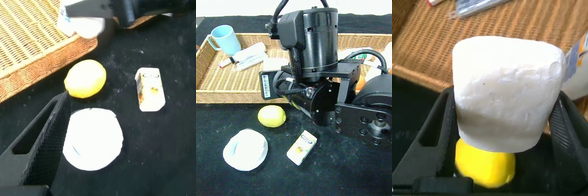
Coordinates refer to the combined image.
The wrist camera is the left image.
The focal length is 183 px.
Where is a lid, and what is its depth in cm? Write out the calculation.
Pixel: (92, 138)
Endpoints: (88, 170), (100, 108)
Size in pixels = sqrt((100 - 88)^2 + (170 - 108)^2) = 63 px
True size ≈ 10.5 cm
Depth = focal length * true size / size in pixels = 183 * 10.5 / 63 = 30.5 cm
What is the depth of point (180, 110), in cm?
39.0
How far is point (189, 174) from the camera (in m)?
0.336
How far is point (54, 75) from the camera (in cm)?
36.7
